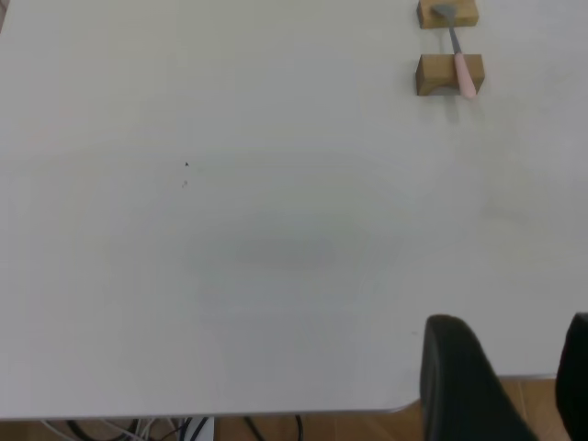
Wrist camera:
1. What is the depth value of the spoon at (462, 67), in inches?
21.6 in
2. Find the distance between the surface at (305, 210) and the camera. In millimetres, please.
520 mm
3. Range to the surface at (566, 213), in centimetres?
51.8 cm
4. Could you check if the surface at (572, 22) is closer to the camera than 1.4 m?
Yes
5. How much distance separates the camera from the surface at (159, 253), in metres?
0.502 m
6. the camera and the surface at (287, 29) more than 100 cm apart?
No
